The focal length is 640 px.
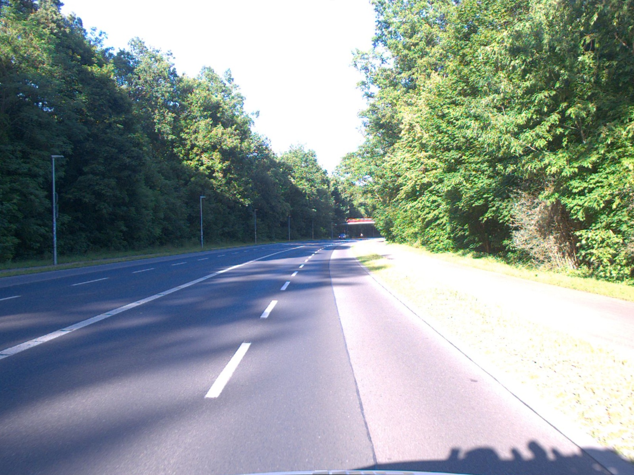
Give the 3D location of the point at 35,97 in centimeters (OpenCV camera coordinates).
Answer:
(-1435, -680, 3286)

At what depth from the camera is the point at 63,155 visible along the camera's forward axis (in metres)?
40.9

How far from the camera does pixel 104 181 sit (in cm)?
4415

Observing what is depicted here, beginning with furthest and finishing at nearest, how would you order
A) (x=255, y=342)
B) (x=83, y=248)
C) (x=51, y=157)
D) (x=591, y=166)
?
(x=83, y=248) → (x=51, y=157) → (x=591, y=166) → (x=255, y=342)

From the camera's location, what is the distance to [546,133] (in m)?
19.5

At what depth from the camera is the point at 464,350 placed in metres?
9.04

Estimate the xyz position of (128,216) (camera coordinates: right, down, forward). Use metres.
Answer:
(-14.41, -1.54, 49.37)

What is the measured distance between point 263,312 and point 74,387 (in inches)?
259

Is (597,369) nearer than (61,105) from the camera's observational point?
Yes

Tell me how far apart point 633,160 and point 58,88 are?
2852 centimetres

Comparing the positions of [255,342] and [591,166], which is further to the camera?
[591,166]

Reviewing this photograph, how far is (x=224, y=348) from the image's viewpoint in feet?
29.4

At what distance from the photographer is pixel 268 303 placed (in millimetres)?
15009

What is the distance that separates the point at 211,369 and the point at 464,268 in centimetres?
2293

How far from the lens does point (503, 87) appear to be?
20.3m

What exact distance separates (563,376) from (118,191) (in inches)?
1612

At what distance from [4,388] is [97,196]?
3740 cm

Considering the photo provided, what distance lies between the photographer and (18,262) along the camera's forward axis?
115ft

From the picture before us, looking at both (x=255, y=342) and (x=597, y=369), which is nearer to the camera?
(x=597, y=369)

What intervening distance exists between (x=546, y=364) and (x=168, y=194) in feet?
193

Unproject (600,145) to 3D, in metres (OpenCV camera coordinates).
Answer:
(8.21, -2.55, 18.38)

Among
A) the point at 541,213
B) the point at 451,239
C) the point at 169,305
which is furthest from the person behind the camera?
the point at 451,239

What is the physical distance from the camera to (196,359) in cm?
821
